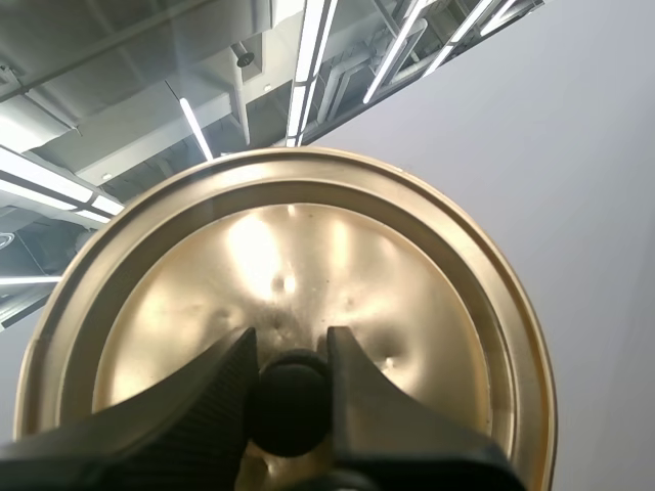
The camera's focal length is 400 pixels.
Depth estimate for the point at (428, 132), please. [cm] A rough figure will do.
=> Approx. 41 cm.
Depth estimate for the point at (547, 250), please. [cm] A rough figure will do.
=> Approx. 40 cm.
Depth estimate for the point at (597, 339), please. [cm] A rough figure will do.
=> Approx. 39 cm.
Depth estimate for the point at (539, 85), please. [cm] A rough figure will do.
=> Approx. 42 cm.
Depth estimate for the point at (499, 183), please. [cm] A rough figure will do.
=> Approx. 40 cm.
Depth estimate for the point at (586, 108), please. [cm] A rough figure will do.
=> Approx. 41 cm.
